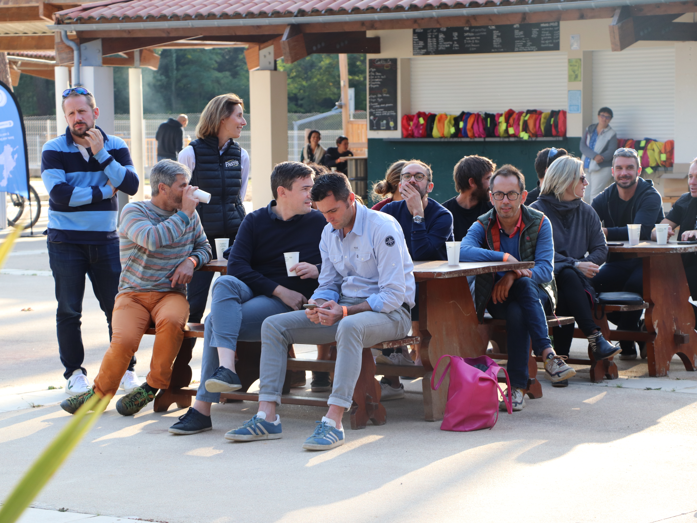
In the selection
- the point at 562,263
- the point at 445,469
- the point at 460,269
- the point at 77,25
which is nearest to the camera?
the point at 445,469

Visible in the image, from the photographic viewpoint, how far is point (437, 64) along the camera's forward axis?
28.7 m

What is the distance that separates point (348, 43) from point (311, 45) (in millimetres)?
2704

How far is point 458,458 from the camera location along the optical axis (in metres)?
8.19

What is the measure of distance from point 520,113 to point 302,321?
1760 centimetres

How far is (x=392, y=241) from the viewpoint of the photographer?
9088 millimetres

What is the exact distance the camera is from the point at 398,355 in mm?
11377

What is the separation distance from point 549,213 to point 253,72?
1528cm

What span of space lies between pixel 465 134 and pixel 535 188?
14.8 m

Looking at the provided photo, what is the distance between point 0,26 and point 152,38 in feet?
24.8

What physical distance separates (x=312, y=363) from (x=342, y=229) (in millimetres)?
814

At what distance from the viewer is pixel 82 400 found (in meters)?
10.0

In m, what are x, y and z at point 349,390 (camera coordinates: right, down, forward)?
(0.01, 0.62, 8.80)

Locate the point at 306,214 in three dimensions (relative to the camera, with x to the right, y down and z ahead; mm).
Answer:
(-235, -261, 10181)

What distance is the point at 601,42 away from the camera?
2428 centimetres

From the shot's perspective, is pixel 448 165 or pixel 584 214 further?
pixel 448 165

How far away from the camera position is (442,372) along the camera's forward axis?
378 inches

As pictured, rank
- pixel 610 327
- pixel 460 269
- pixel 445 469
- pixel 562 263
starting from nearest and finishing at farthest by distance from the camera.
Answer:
1. pixel 445 469
2. pixel 460 269
3. pixel 562 263
4. pixel 610 327

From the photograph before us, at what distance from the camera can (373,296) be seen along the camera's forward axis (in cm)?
913

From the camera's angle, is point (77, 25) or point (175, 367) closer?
point (175, 367)

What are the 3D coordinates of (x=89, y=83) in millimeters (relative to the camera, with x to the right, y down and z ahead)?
(-3802, -2623, 26770)

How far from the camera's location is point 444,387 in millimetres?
9709
